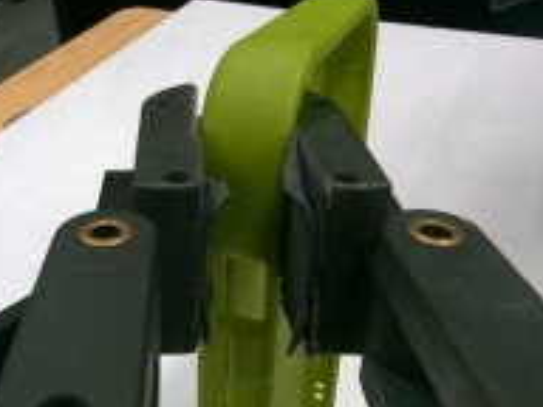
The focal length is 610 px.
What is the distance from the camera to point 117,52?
0.598 m

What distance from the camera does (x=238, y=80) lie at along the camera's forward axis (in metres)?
0.102

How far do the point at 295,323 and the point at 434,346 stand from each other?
0.031 metres

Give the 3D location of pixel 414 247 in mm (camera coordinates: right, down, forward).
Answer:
(17, 5, 77)

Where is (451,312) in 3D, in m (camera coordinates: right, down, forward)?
(0.018, 0.011, 0.066)

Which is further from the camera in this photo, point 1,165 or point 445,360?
point 1,165

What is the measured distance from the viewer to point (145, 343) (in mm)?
60

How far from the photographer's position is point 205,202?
0.094 m

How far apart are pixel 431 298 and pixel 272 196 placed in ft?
0.124

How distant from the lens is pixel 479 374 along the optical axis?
58 mm

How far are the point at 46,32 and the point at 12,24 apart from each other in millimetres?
203

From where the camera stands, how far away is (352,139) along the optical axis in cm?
9.7

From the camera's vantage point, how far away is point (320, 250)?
3.36 inches

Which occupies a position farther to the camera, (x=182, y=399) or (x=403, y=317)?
(x=182, y=399)

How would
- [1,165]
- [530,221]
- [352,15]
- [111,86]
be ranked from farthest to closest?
[111,86] > [1,165] > [530,221] > [352,15]

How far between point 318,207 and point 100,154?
369 millimetres

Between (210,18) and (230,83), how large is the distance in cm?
53.7

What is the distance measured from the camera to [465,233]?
0.265ft

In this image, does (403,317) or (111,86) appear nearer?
(403,317)

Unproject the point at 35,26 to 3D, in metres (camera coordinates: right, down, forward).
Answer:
(-0.925, -0.693, 2.268)

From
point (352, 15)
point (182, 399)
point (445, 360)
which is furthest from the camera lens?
point (182, 399)

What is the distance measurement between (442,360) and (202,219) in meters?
0.037

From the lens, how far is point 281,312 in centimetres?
11.1
